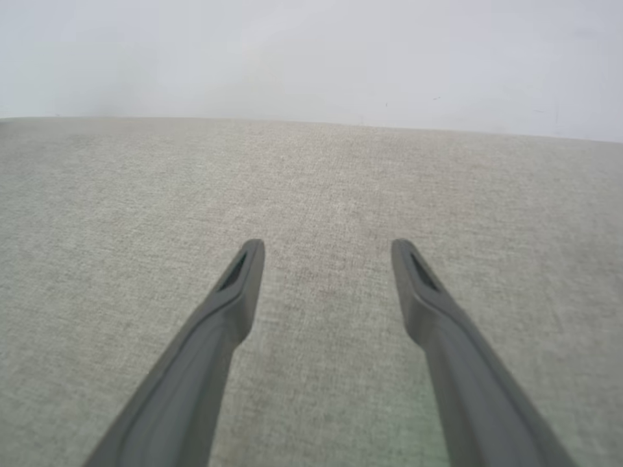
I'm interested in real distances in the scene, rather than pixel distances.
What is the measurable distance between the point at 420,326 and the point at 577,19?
478mm

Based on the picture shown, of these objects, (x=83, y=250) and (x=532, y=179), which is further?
(x=532, y=179)

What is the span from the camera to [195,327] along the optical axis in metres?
0.074

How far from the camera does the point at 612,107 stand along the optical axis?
1.262ft

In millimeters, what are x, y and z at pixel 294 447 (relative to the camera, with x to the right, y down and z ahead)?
(-5, 66, 96)

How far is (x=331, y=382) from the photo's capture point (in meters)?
0.110

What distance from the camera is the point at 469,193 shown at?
0.194 meters

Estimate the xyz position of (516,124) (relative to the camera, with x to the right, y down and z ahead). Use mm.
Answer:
(291, -155, 429)

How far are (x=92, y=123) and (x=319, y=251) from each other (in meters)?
0.359

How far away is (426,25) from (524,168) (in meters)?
0.278

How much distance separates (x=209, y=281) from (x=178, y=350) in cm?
8.3

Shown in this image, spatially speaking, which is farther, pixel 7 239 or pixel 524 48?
pixel 524 48

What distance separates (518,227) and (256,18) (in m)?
0.446

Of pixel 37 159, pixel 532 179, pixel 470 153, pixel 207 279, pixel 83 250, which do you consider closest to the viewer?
pixel 207 279

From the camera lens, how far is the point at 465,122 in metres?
0.446

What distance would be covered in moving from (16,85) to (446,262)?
0.869 meters

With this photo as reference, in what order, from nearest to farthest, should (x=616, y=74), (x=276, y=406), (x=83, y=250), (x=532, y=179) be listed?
(x=276, y=406)
(x=83, y=250)
(x=532, y=179)
(x=616, y=74)

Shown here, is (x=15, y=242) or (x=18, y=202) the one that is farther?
(x=18, y=202)

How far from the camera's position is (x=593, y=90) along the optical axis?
0.381 meters

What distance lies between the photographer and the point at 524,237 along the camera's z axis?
0.159 metres

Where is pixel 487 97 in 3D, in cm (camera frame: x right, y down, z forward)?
(24.3, -18.8, 42.0)

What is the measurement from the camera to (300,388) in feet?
0.358

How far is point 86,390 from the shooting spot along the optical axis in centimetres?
11.4
